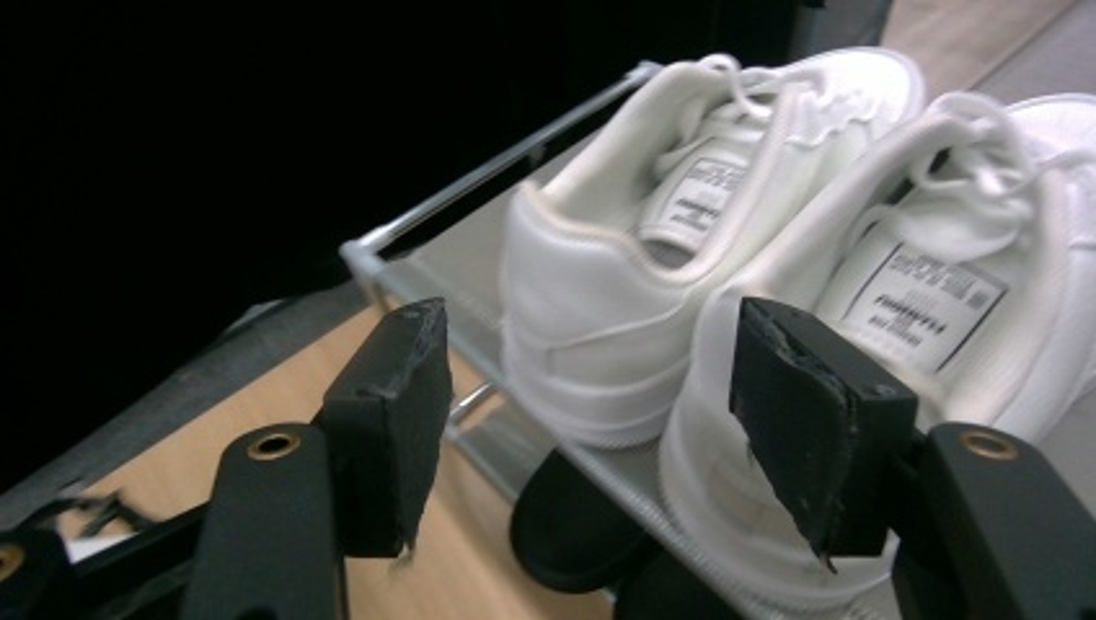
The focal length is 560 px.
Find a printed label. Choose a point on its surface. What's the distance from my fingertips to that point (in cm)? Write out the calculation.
Where the fingertips would meet: at (590, 352), depth: about 11.2 cm
Printed label: at (924, 303), depth: about 18.3 cm
Forward = object depth - fingertip depth = 18.3 - 11.2 = 7.1 cm
Right of the fingertips: about 11.6 cm
Down from the fingertips: about -1.1 cm
Distance = sqrt(forward^2 + right^2 + down^2) = sqrt(7.1^2 + 11.6^2 + (-1.1)^2) = 13.6 cm
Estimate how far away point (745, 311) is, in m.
0.10
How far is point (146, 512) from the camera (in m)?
0.45
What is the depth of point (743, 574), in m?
0.18
